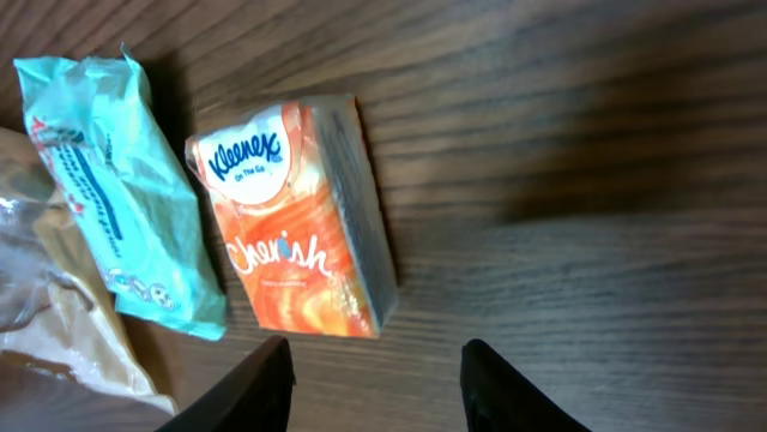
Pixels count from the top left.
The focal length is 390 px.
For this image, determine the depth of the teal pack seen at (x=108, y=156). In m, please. 0.141 meters
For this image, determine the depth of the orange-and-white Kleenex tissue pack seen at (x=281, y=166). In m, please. 0.108 meters
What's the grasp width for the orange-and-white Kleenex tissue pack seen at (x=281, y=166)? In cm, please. 5.2 centimeters
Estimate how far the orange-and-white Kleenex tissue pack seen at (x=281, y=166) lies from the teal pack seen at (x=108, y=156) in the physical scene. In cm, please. 8.0 centimeters
